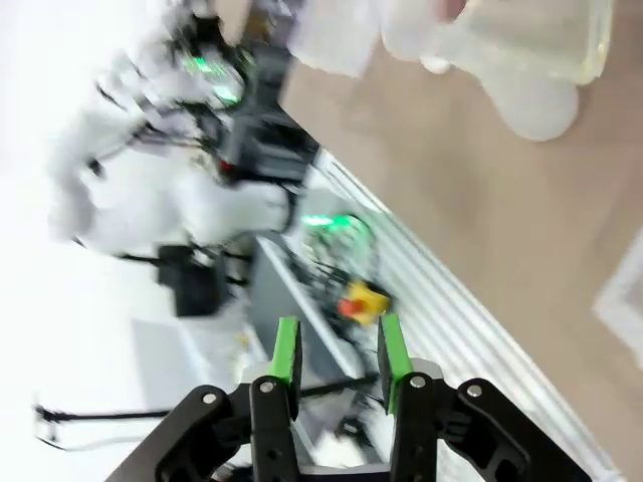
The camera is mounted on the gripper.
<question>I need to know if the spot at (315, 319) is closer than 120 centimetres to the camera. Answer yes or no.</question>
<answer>Yes</answer>
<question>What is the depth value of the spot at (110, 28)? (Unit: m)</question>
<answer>2.758 metres</answer>
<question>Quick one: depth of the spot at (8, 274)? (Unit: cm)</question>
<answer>207.2 centimetres</answer>
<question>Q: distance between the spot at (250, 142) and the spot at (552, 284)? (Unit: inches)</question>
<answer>82.8 inches</answer>
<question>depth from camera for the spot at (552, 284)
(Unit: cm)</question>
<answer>35.2 centimetres</answer>
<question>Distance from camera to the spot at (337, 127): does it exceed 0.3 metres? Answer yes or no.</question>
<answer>Yes</answer>
